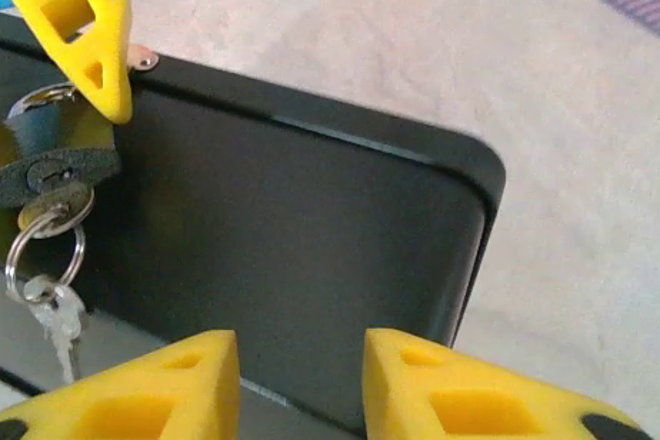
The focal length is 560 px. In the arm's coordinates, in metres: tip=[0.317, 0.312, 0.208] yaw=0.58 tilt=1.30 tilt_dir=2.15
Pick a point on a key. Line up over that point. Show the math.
Key: pixel (63, 317)
Going straight down, the gripper lands at: (299, 414)
Offset right in the picture ≈ -0.051 m
Offset up in the picture ≈ 0.021 m
Picture right, in the arm's axes = (cos(yaw), sin(yaw)) = (cos(0.58), sin(0.58)) = (0.836, 0.548)
Picture up, in the arm's axes = (-sin(yaw), cos(yaw)) = (-0.548, 0.836)
Move = offset right × picture right + offset up × picture up = -0.051 × (0.836, 0.548) + 0.021 × (-0.548, 0.836) = (-0.054, -0.010) m
Goal = tip + move = (0.317, 0.312) + (-0.054, -0.010) = (0.263, 0.302) m
Length of the move = √((-0.054)² + (-0.010)²) = 0.055 m
Lined up before the move (within 0.02 m)? 0.055 ≥ 0.02, so no
